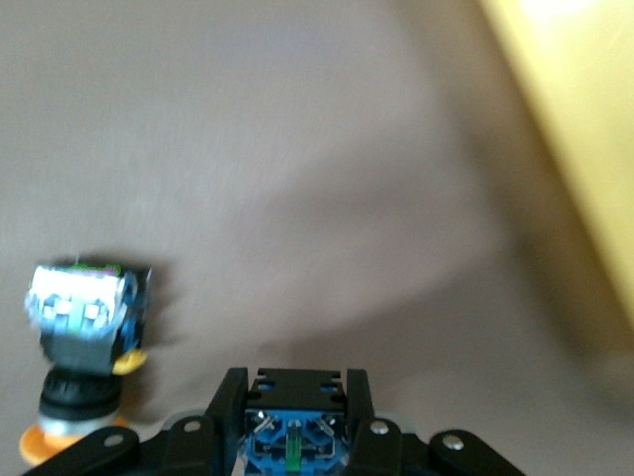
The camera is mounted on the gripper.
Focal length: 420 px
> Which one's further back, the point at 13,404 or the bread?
Bread not found
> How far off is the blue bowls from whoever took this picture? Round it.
Blue bowls not visible
